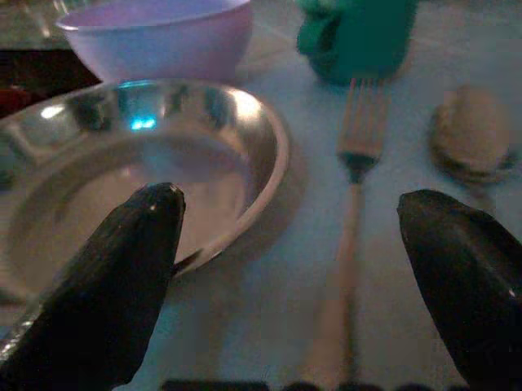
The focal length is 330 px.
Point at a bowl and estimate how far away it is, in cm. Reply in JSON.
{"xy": [129, 40], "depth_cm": 19.4}
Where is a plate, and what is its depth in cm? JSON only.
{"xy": [82, 148], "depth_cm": 18.7}
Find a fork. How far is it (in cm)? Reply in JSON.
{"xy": [330, 366], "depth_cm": 9.3}
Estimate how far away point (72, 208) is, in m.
0.16
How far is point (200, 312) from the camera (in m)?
0.11
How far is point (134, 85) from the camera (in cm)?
19.4
